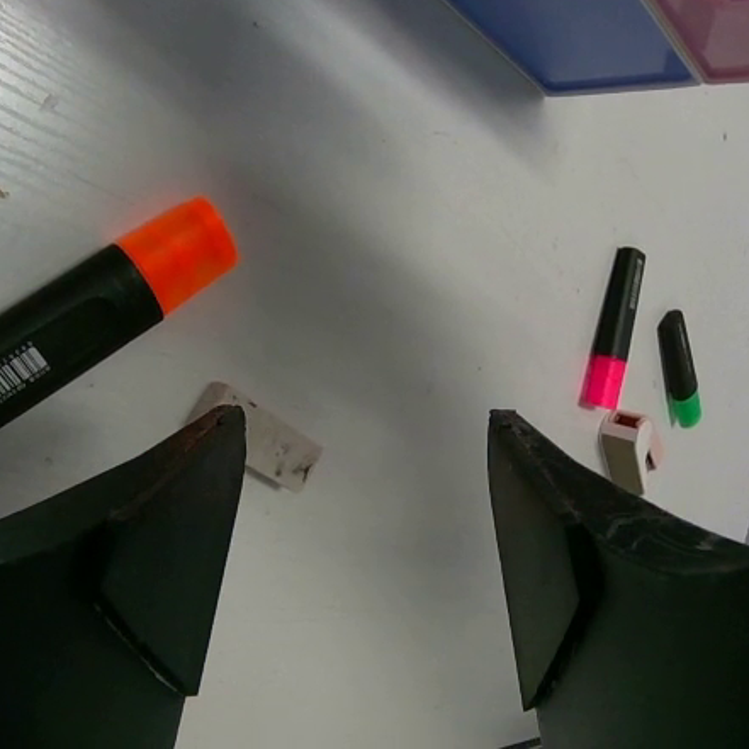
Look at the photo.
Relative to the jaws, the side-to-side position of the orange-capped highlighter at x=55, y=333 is 9 cm to the left.
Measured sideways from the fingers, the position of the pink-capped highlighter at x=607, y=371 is 14 cm to the right.
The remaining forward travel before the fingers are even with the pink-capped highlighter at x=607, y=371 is 18 cm.
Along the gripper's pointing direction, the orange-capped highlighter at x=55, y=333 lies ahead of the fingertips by 4 cm.
